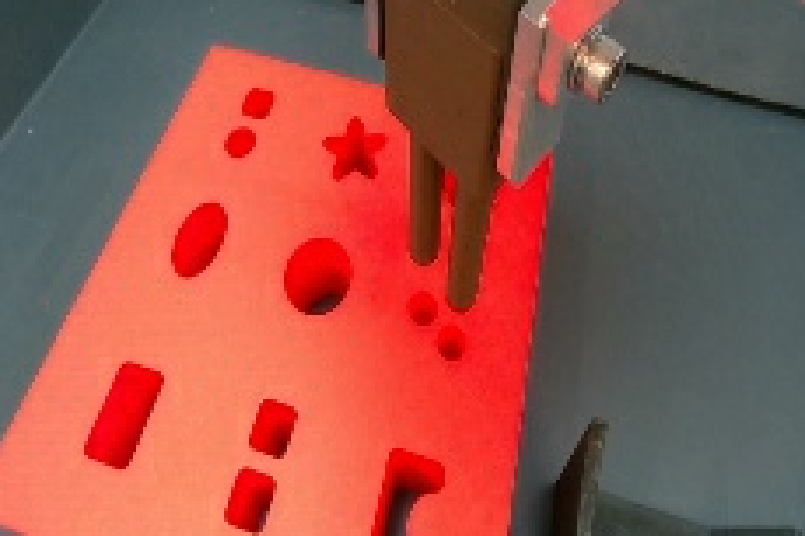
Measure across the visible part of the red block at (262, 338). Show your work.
True size ≈ 22.5 cm
Endpoints: (97, 267), (515, 447)
Apparent size = √((515 - 97)² + (447 - 267)²) = 455 px
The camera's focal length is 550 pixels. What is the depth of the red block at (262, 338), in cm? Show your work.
Depth = focal length × true size / apparent size = 550 × 22.5 / 455 = 27.2 cm
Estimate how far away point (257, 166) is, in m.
0.32
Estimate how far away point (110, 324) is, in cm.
27.3
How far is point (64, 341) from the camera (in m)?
0.27
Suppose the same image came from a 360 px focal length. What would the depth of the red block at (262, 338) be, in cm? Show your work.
Depth = focal length × true size / apparent size = 360 × 22.5 / 455 = 17.8 cm
